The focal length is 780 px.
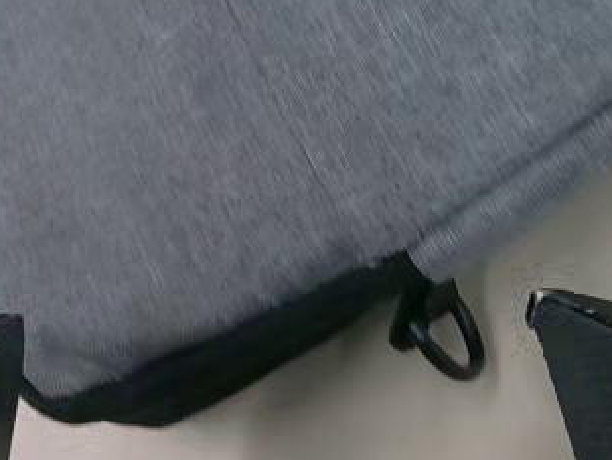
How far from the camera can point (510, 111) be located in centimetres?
10.1

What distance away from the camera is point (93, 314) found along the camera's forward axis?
14.4 cm

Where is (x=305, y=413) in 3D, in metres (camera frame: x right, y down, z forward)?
(0.000, 0.036, 0.151)

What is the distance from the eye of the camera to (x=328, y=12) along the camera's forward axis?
0.117m

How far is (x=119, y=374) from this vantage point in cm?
14.4

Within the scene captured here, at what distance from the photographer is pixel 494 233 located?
10.5 cm

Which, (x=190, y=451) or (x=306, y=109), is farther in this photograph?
(x=190, y=451)

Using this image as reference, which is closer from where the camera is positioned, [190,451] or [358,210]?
[358,210]

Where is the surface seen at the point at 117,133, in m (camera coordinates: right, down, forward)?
(-0.035, -0.018, 0.142)

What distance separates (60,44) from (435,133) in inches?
3.33

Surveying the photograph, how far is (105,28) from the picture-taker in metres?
0.147

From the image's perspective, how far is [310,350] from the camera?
15.4 centimetres

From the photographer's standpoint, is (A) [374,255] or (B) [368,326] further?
(B) [368,326]

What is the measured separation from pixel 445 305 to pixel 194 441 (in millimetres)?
63

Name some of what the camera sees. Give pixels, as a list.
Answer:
- black zip pull ring (437, 326)

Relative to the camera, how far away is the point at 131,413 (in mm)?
149

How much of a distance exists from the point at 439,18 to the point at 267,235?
40mm

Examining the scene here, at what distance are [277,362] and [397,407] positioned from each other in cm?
2.3
